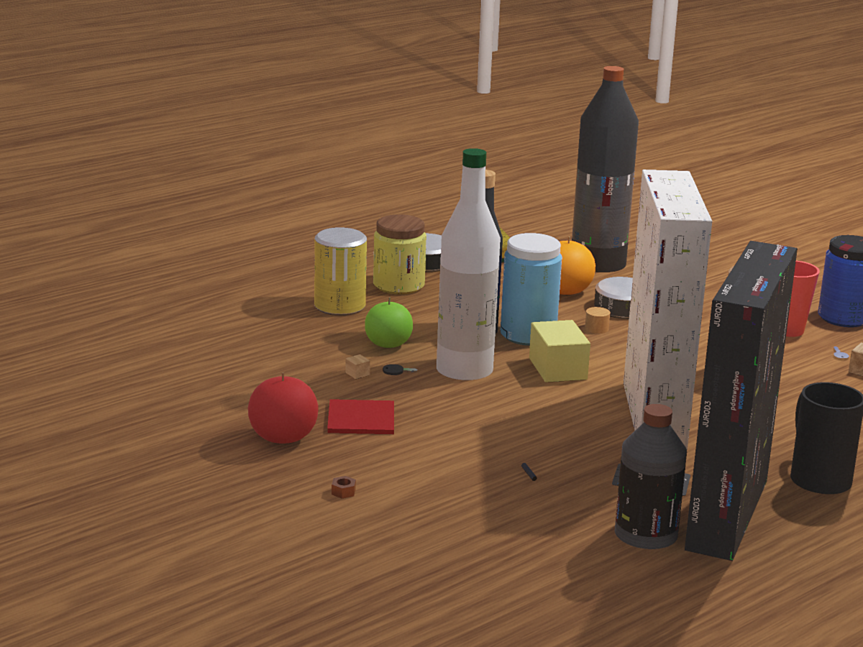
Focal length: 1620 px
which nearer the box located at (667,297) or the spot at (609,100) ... the box located at (667,297)
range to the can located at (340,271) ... 228 cm
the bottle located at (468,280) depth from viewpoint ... 207 cm
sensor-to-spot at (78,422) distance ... 198 cm
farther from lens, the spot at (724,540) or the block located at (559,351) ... the block located at (559,351)
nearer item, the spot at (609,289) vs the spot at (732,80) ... the spot at (609,289)
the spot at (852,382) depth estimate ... 216 cm
